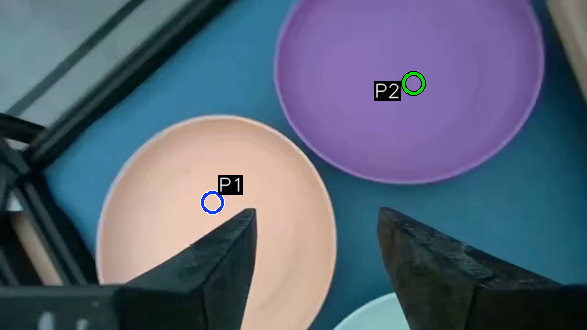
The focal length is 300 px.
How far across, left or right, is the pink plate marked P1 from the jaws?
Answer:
3.3 inches left
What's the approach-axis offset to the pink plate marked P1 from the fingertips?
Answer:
About 5.3 inches
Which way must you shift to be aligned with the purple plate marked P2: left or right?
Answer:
Right
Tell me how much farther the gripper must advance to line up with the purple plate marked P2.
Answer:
About 5.9 inches
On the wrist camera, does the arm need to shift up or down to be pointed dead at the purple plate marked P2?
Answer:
Up
